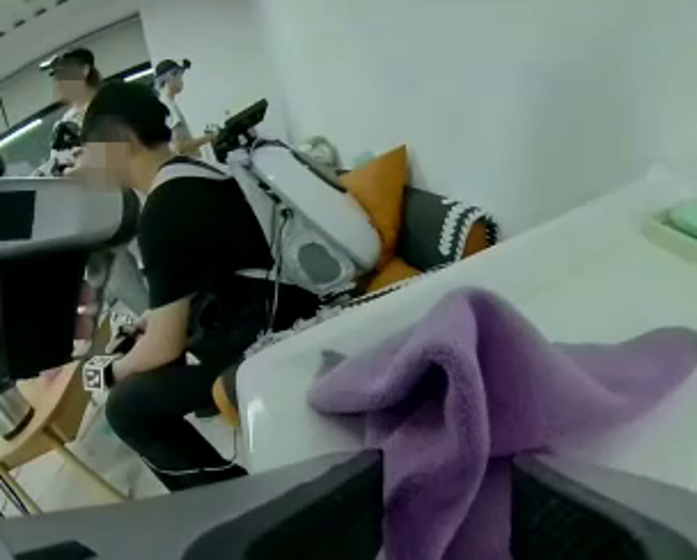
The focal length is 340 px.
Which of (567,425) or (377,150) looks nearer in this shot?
(567,425)

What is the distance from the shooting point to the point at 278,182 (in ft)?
2.648

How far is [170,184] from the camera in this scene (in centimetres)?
75.4

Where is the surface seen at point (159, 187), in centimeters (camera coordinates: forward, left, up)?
(75.1, 42.2, 19.9)

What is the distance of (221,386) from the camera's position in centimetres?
67.6

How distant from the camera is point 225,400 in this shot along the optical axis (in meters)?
0.667

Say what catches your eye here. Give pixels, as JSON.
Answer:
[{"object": "cloth", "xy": [503, 382]}]

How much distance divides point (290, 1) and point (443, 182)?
158.3 cm

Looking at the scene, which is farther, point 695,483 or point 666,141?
point 666,141

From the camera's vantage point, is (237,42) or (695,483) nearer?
(695,483)

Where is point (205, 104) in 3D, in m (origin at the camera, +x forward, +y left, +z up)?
(3.112, 1.399, 1.605)

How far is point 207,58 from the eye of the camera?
116.03 inches

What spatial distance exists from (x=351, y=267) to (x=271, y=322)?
24.1 centimetres

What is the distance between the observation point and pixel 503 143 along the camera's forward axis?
60.1cm

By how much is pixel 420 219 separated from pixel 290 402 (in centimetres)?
79.8

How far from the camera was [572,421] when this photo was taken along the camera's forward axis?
120 mm

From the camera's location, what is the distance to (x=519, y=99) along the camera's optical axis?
0.513 metres

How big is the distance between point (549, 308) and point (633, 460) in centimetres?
11.1
